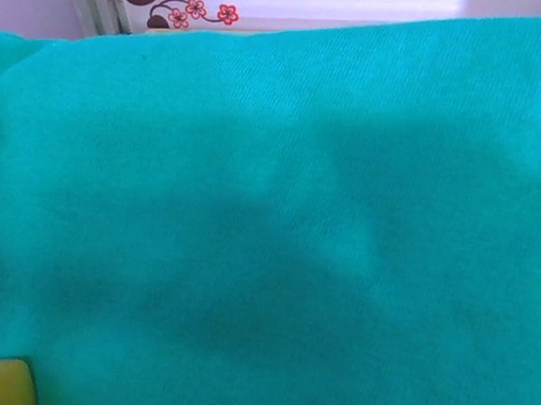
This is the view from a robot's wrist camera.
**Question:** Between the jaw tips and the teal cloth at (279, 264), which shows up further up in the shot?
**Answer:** the teal cloth at (279, 264)

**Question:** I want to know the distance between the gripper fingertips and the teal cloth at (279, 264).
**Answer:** 2.3 cm

